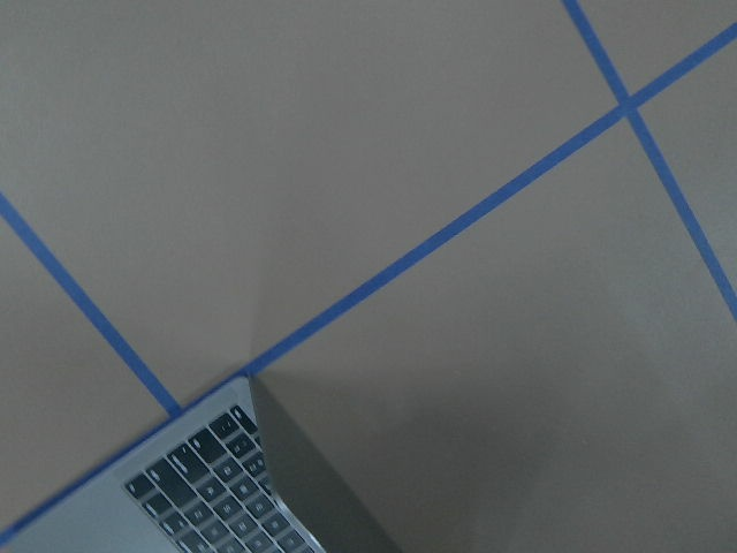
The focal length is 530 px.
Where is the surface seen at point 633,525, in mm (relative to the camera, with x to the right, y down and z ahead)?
(223, 208, 448)

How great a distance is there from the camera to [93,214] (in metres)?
0.360

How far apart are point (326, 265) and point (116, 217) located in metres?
0.146

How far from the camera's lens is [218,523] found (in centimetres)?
39.0

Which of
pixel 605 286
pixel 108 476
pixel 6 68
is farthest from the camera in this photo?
pixel 605 286

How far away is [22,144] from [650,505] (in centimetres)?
54.9

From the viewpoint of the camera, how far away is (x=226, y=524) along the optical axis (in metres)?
0.391

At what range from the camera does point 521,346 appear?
16.15 inches

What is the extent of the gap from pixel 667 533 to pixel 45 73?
1.940 ft

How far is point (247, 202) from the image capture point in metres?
0.371

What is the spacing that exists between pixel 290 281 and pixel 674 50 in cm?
32.6

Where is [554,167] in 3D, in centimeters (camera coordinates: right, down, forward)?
(13.6, -8.1, 39.1)

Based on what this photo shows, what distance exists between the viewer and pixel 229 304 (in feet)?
1.246

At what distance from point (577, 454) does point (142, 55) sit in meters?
0.436

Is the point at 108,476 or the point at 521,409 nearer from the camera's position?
the point at 108,476

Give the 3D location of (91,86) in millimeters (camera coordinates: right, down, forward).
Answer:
(-181, -125, 349)

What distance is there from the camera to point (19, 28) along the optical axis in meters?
0.339

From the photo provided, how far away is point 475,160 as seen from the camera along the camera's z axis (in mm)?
384

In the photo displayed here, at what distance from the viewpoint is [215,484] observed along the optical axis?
386 millimetres

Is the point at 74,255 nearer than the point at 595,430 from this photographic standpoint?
Yes

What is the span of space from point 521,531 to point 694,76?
0.377m

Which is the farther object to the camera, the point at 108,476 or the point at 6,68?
the point at 108,476

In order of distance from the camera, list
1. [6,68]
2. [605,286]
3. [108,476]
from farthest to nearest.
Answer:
[605,286], [108,476], [6,68]
